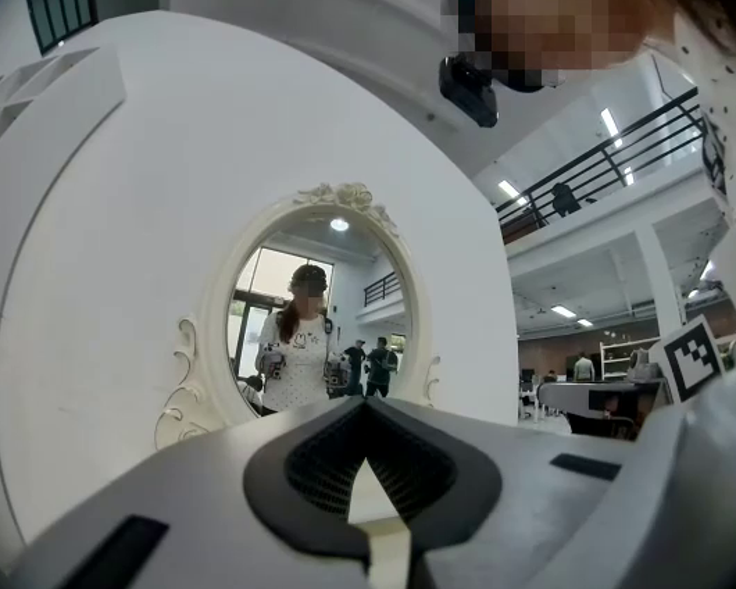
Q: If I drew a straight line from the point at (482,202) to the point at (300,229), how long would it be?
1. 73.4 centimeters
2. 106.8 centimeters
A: 2.
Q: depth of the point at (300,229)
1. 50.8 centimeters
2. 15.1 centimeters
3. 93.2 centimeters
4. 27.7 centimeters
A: 1.
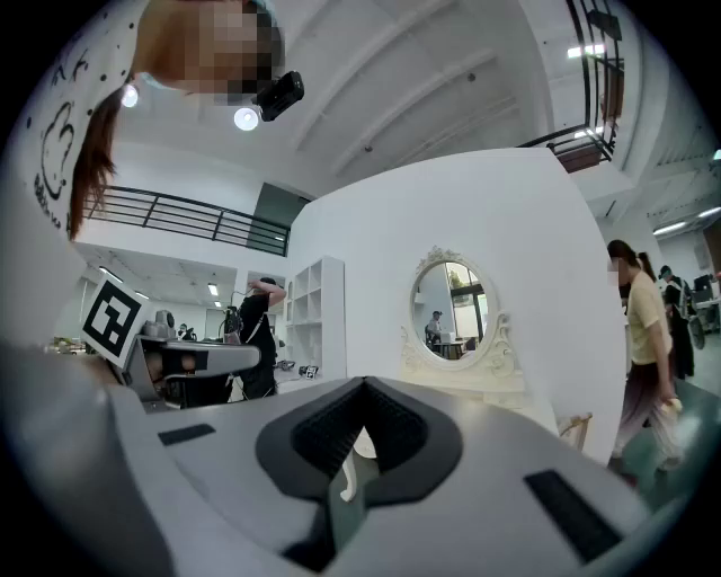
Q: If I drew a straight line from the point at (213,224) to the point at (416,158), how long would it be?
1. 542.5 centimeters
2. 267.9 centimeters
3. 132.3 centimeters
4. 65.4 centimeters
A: 1.
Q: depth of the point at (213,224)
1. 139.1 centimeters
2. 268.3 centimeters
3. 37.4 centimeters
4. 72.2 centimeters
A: 2.
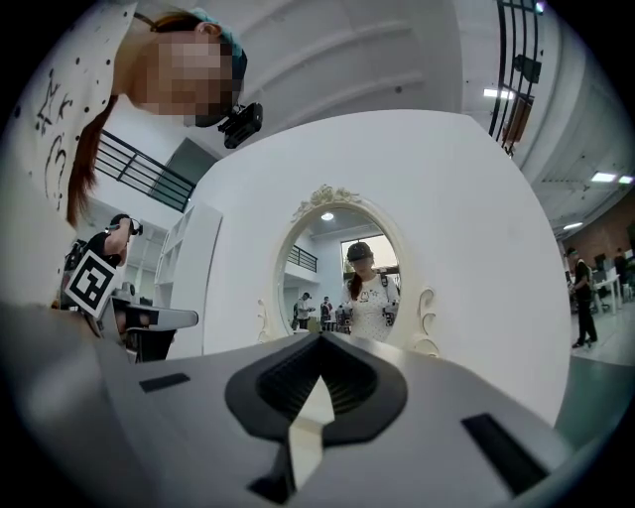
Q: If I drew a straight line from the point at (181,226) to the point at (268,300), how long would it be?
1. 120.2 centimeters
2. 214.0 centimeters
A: 1.
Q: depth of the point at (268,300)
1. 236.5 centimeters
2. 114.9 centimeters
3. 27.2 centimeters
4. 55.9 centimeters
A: 4.
